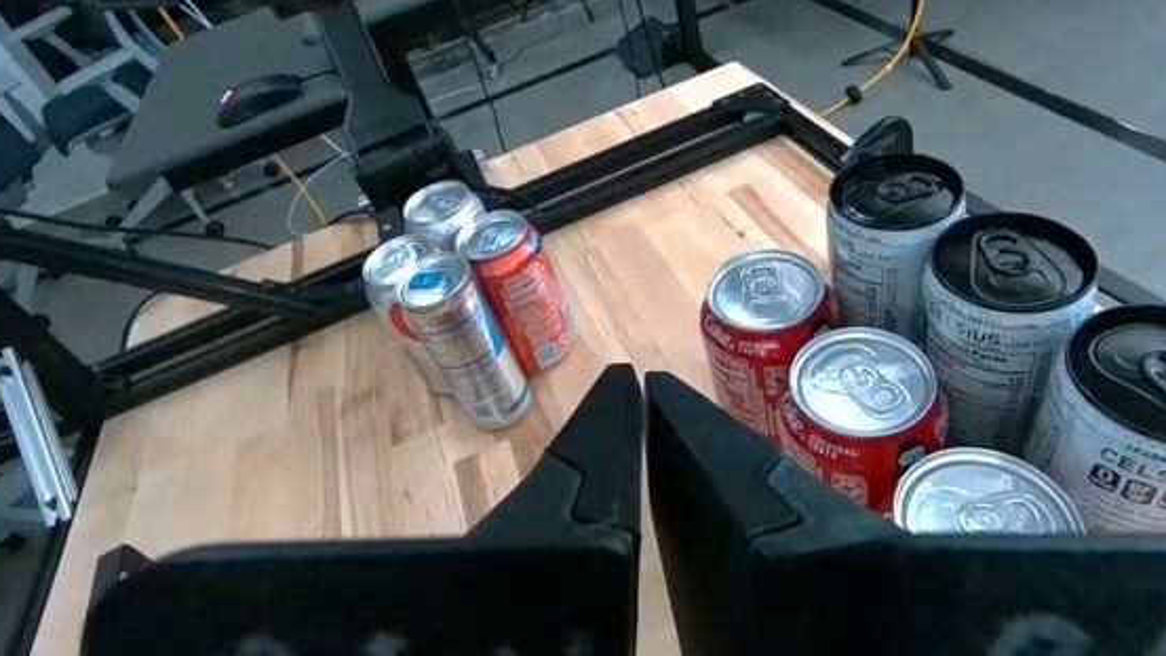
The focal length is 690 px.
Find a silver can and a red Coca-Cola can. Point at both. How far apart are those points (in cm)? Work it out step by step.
Silver can: pixel (448, 315), depth ≈ 44.1 cm
Red Coca-Cola can: pixel (768, 306), depth ≈ 31.2 cm
Gap in the image plane ≈ 17.3 cm
Depth gap = 44.1 − 31.2 = 12.9 cm
Total distance = √(gap in the image plane² + depth gap²) = √(17.3² + 12.9²) = 21.6 cm
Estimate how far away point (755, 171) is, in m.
0.68
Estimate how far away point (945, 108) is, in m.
2.19
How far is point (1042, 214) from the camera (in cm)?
174.2
